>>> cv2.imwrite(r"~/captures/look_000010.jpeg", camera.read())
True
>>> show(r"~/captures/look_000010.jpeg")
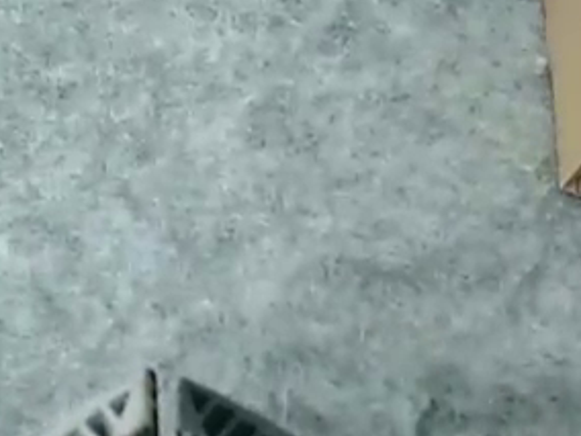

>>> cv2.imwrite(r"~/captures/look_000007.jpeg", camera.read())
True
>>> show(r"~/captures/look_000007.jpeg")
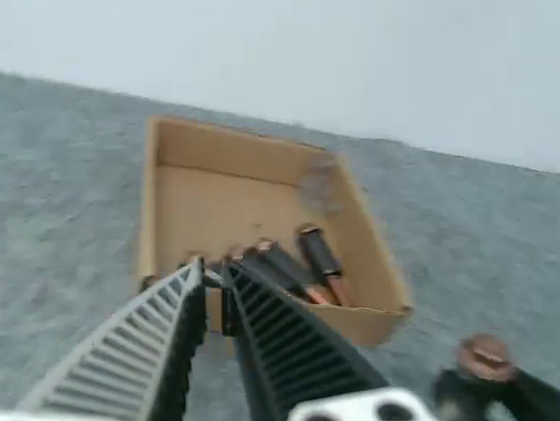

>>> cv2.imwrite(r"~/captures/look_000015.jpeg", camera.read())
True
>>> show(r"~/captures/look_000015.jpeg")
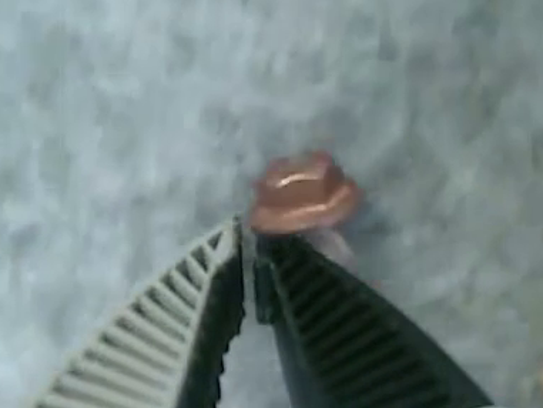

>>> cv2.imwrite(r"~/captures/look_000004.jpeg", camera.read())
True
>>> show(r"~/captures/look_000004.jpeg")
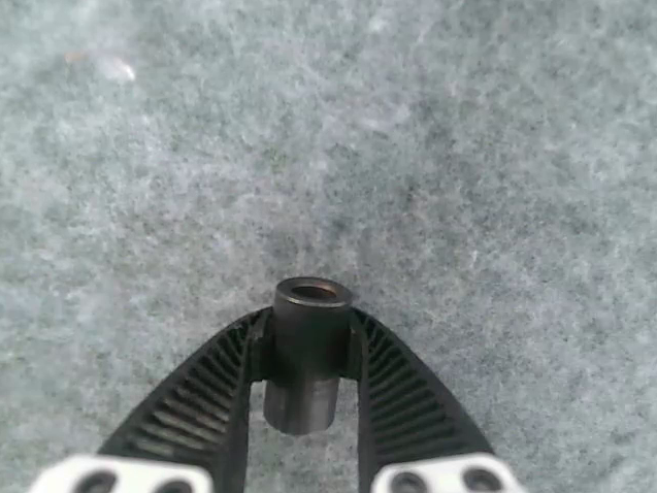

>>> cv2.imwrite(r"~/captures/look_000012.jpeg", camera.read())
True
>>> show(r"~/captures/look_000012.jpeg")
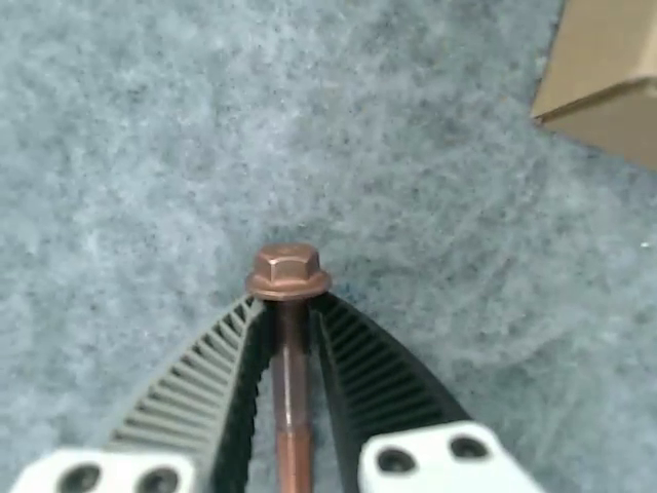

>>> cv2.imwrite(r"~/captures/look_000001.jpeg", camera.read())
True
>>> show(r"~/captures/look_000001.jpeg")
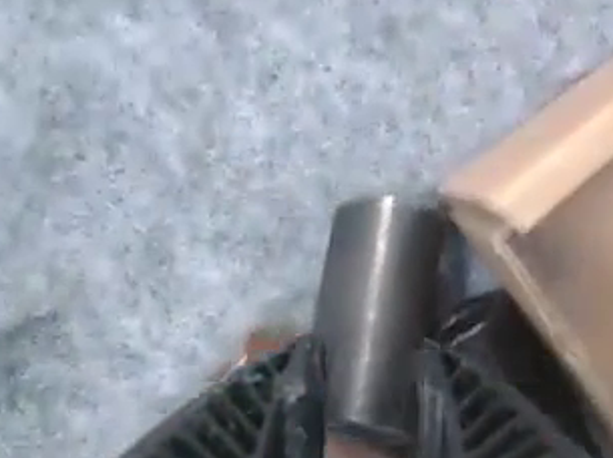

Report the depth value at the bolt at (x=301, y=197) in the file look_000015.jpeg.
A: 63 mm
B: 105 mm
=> B
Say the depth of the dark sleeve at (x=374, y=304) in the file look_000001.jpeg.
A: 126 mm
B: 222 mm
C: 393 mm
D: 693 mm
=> A
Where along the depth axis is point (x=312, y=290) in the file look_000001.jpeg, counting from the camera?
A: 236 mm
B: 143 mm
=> B
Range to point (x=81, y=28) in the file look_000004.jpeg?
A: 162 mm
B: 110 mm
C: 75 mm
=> B
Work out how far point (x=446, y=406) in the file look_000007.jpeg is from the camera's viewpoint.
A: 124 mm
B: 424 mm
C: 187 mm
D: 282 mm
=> C
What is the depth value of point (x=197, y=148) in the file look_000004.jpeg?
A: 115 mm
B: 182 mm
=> A
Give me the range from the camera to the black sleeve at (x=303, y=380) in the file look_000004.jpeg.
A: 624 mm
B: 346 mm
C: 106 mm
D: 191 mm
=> C
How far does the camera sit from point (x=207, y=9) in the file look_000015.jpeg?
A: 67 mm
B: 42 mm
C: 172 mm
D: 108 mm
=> D
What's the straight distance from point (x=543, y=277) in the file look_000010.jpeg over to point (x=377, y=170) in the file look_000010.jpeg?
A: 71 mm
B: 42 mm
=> B
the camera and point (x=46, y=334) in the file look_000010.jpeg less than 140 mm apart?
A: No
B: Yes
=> A
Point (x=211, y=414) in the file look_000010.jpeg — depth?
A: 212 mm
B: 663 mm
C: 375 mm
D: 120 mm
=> D
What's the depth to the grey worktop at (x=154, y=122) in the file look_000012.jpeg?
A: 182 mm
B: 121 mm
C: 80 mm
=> B
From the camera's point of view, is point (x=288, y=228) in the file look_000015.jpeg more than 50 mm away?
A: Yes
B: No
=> A
